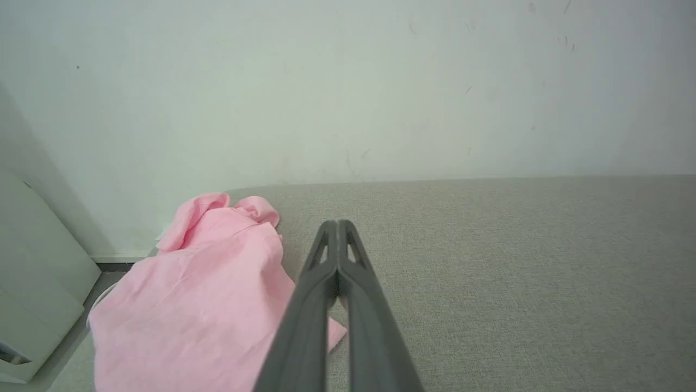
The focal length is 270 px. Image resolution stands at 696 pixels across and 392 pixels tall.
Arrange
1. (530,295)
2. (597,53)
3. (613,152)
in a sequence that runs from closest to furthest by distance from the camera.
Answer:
(530,295) < (597,53) < (613,152)

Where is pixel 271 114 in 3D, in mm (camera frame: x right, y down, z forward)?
(-155, -152, 550)

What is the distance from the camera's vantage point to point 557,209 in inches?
14.15

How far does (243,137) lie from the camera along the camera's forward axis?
579 mm

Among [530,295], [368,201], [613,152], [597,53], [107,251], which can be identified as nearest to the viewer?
[530,295]

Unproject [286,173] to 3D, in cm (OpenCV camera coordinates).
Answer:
(-14.0, -3.5, 62.5)

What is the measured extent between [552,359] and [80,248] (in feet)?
3.582

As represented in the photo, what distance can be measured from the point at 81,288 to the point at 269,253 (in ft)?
2.896

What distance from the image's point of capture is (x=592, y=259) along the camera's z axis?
275 mm

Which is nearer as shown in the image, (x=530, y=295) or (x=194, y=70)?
(x=530, y=295)

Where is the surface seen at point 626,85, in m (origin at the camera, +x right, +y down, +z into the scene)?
(0.550, -0.204, 0.497)

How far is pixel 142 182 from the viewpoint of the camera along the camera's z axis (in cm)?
64.8

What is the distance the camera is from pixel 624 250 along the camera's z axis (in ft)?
0.930

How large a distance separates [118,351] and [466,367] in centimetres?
26.2

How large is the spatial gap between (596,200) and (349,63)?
1.477 feet

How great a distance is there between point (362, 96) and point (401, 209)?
0.854ft

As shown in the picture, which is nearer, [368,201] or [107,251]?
[368,201]

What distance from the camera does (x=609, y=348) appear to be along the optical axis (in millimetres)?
201

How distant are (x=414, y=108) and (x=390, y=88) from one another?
2.54 inches

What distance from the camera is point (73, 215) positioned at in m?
0.714

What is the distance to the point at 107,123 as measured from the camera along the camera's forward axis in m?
0.564

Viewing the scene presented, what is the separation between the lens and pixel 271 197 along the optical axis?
0.442 m

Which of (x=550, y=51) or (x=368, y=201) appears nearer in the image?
(x=368, y=201)
